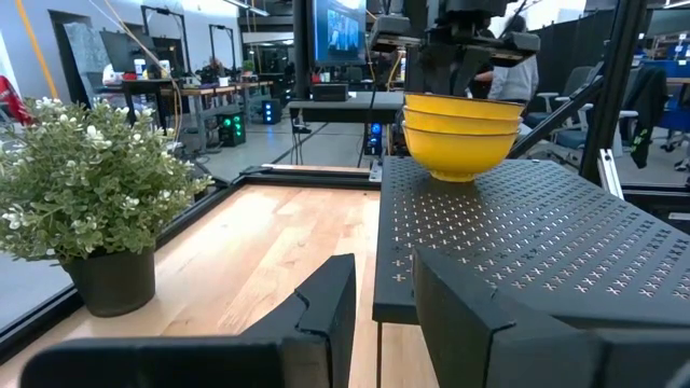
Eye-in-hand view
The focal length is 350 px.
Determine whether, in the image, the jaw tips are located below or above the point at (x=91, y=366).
above
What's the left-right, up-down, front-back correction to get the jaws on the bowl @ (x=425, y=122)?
6.2 cm right, then 1.0 cm up, then 23.6 cm forward
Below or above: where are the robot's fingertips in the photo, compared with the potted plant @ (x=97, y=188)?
below
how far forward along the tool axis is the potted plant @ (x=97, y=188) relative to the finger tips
17.8 cm
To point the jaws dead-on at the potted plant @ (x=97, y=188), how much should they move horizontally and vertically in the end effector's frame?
22.1 cm left, then 3.6 cm down
